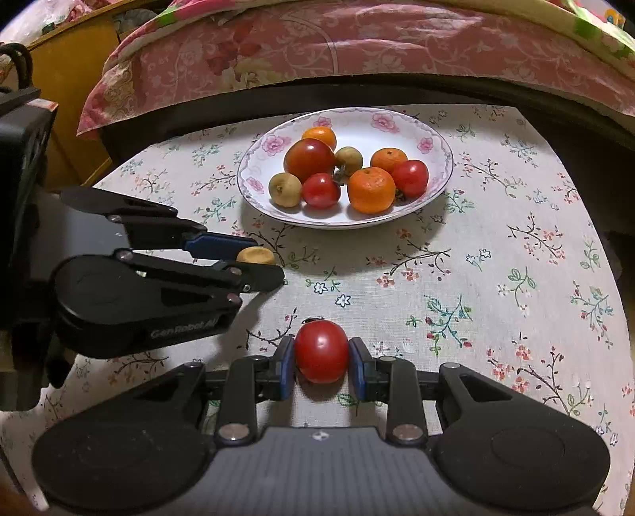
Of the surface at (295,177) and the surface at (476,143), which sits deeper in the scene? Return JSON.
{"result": "surface at (476,143)"}
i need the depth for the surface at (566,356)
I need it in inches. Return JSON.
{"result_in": 5.4}
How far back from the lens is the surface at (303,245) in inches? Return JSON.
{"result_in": 8.7}
